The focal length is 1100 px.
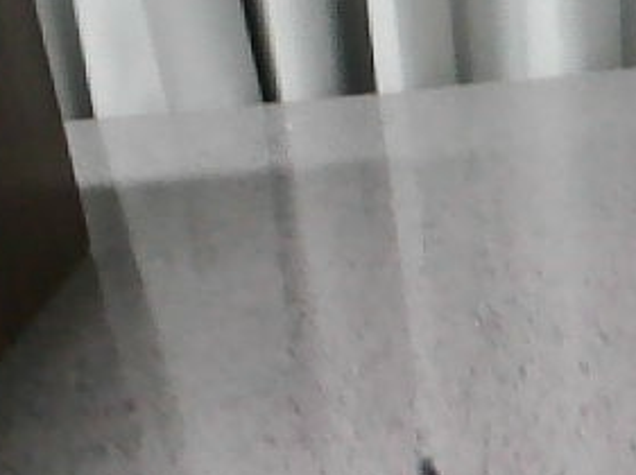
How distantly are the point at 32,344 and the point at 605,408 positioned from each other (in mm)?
217

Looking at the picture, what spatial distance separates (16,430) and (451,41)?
0.475 m

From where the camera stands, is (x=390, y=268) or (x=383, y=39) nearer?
(x=390, y=268)

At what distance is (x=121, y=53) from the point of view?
2.485 feet

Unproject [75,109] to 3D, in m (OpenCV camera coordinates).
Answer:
(-0.161, -0.086, 0.789)

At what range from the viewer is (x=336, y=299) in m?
0.430

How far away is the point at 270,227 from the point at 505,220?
11.0 cm

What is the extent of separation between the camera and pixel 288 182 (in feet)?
1.915

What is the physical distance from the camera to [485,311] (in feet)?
1.314

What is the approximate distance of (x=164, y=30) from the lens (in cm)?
74.1

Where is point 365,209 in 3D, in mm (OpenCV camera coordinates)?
(22, -13, 527)

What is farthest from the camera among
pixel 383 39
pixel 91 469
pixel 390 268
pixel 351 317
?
pixel 383 39

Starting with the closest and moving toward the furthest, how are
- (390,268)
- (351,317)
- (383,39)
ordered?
(351,317), (390,268), (383,39)

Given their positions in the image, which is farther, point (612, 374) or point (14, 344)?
point (14, 344)

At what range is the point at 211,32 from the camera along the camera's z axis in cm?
74.4

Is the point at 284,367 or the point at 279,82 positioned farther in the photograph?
the point at 279,82

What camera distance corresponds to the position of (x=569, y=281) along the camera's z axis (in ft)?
1.354

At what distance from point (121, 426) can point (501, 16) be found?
47.5 cm

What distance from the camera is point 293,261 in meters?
0.475

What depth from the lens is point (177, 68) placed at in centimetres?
75.0

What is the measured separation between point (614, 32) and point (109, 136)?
0.337m

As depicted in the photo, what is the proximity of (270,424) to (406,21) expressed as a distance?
0.444 meters

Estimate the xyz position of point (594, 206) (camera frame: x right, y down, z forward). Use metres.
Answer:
(0.123, -0.014, 0.486)
